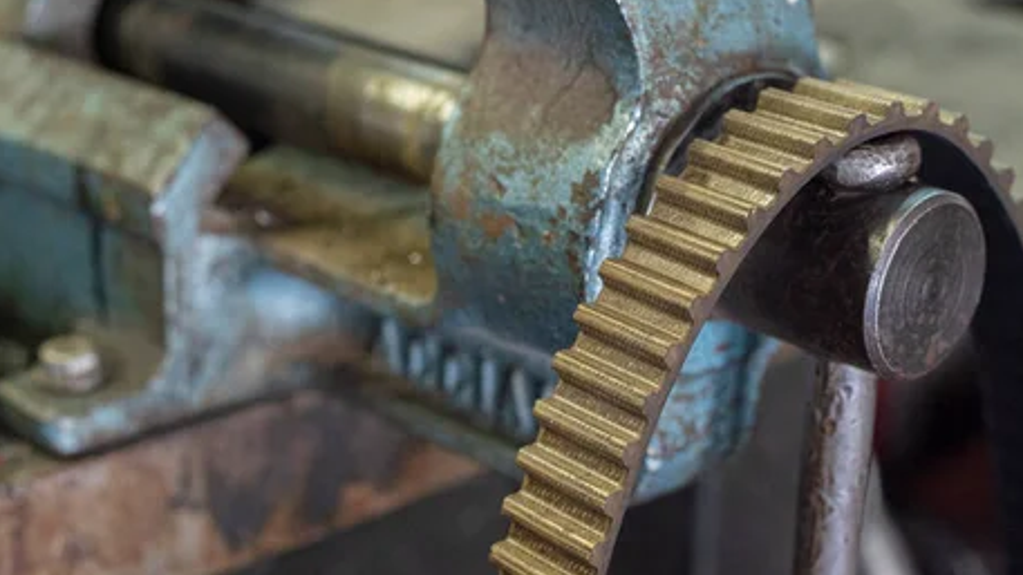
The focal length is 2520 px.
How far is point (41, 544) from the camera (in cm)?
61.9
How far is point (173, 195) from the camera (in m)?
0.625
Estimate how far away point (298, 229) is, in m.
0.642
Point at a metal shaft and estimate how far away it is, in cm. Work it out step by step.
Pixel: (283, 77)
Edges: (104, 14), (444, 126)
Size in the image = sqrt((444 - 104)^2 + (126 - 14)^2) = 358 px
Physical size: about 9.5 cm
Depth = focal length * physical size / size in the image = 2520 * 9.5 / 358 = 66.9 cm
